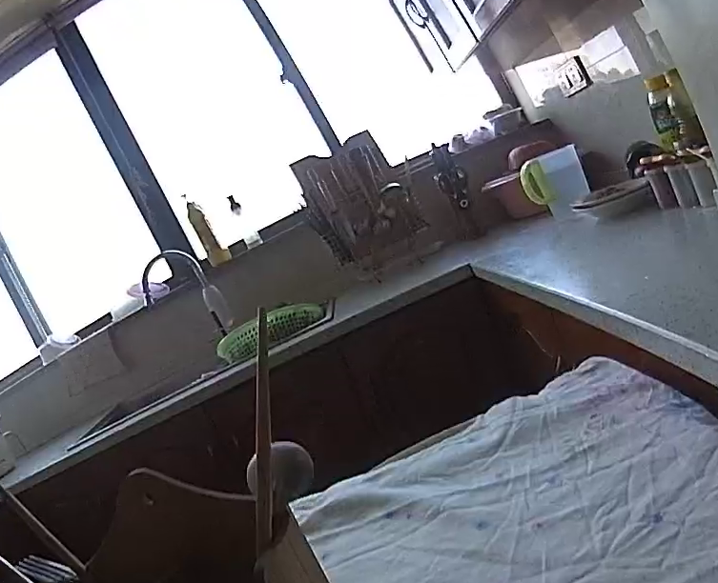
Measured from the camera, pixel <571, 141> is 1.74 meters away.
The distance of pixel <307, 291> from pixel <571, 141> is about 0.97 meters.
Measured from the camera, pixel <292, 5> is 1.97 meters away.
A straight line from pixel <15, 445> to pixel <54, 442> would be 0.15 meters long.
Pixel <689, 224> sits 0.80 meters from the camera.
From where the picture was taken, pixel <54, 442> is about 1.72 meters away.
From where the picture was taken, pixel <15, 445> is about 1.70 meters away.
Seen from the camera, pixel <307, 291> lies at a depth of 1.83 meters.
